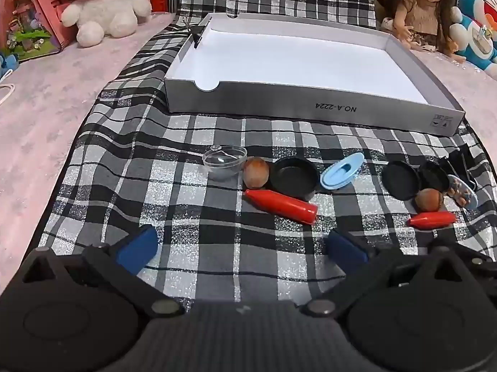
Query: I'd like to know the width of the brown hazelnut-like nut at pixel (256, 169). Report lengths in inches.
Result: I'd put it at 0.7 in.
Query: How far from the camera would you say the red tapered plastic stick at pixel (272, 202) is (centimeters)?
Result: Approximately 16.1 cm.
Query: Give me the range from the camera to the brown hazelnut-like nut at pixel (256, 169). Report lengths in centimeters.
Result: The depth is 17.2 cm.
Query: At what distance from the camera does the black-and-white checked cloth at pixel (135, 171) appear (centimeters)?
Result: Its depth is about 18.1 cm.
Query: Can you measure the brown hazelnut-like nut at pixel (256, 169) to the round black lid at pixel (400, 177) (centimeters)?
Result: Approximately 11.4 cm.
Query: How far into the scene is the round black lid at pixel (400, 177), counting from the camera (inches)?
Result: Roughly 7.2 in from the viewpoint.
